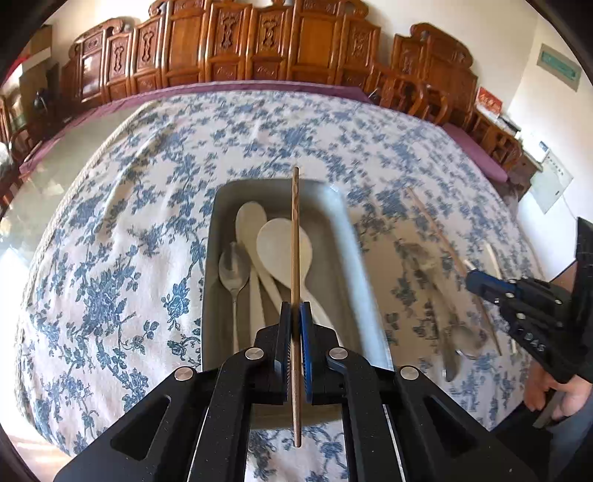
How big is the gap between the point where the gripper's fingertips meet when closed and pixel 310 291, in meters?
0.082

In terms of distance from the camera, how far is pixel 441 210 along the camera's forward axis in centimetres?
32.0

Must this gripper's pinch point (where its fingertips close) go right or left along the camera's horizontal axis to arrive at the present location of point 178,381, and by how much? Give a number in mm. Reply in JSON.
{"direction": "left", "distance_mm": 40}

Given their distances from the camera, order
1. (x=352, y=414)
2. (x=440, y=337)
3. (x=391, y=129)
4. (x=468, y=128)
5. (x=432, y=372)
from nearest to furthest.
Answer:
(x=352, y=414) → (x=432, y=372) → (x=440, y=337) → (x=391, y=129) → (x=468, y=128)

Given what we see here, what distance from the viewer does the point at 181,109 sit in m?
0.424

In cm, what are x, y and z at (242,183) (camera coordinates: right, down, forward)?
(-5.3, -6.7, 21.3)

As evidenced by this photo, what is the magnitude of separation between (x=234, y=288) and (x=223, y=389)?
144 mm

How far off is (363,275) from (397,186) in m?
0.230

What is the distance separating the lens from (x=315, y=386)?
69 millimetres

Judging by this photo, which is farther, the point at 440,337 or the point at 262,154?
the point at 262,154

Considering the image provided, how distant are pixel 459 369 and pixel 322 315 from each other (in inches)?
6.85

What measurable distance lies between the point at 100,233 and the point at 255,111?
15.39 inches

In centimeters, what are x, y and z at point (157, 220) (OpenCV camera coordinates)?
(-16.7, -3.8, 23.7)

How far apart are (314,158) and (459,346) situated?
0.333 meters

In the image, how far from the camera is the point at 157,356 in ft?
0.512

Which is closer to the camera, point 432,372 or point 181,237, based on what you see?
point 432,372

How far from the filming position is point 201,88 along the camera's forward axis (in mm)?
838

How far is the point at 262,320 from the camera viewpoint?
0.605ft

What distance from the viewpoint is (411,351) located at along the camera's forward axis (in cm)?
18.9

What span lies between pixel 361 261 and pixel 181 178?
26.2 cm

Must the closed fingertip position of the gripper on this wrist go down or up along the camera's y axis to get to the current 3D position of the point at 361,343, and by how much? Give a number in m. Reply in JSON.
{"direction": "down", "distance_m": 0.043}

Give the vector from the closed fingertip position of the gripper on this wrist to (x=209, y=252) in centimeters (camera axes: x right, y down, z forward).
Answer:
(-6.6, -3.5, 3.5)

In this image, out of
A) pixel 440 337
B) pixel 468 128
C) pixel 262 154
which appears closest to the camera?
pixel 440 337

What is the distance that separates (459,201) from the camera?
1.146 ft

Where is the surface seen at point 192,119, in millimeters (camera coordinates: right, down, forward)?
(-220, -282, 390)

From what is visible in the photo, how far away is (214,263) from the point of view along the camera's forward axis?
18.4 cm

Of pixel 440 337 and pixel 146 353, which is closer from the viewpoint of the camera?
pixel 146 353
